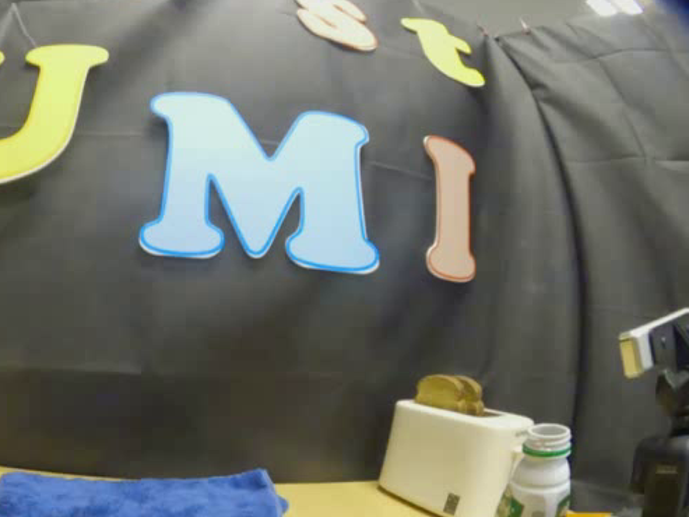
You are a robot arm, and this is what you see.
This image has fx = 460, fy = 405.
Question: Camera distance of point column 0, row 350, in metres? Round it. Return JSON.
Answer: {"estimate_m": 0.44}

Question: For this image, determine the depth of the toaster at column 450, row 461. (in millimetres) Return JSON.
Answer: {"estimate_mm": 550}

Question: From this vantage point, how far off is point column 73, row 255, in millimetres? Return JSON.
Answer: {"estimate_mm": 535}

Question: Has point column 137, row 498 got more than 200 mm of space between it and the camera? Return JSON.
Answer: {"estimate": true}

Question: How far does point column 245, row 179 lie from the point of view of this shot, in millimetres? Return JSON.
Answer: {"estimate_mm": 694}

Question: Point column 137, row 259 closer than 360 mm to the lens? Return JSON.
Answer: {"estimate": false}

